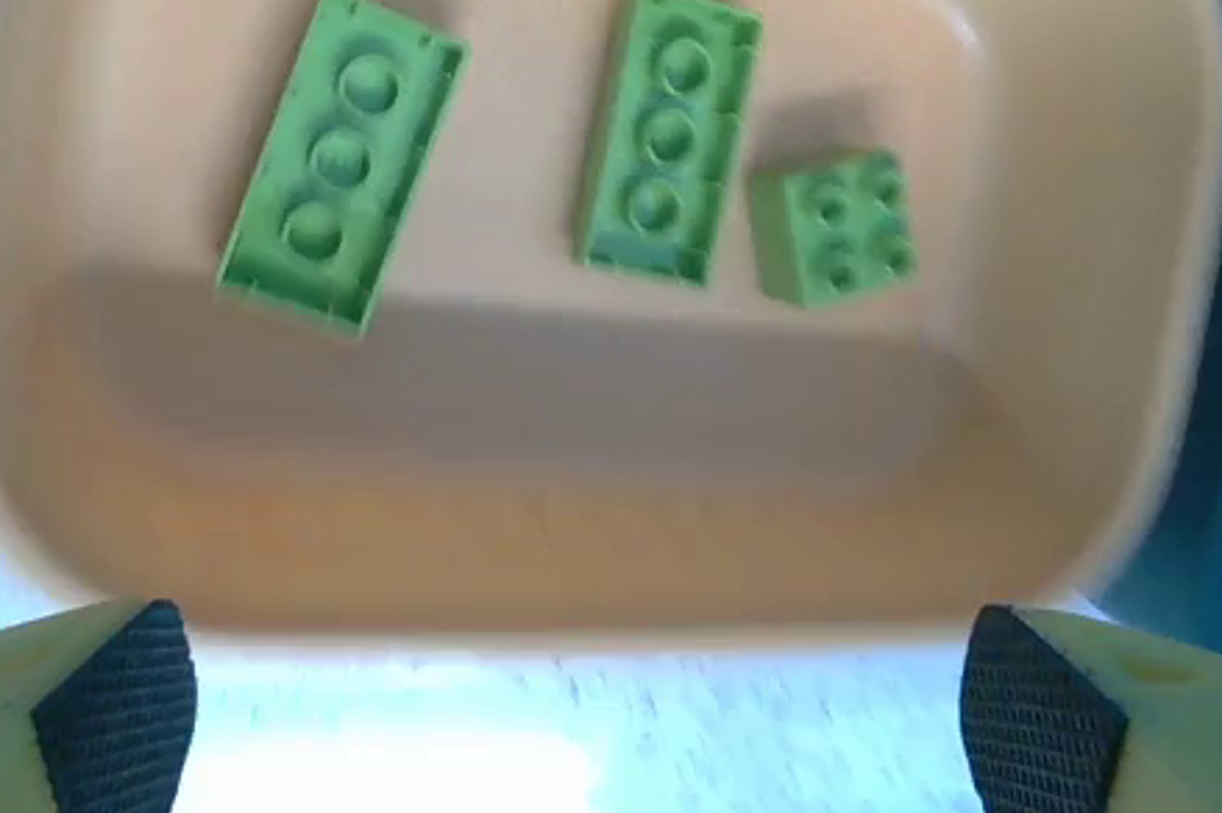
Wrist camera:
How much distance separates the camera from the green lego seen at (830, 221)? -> Approx. 248mm.
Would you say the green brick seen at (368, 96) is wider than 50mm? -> No.
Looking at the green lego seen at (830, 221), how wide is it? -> Approx. 36mm.
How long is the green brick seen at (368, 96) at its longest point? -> Approx. 63mm.
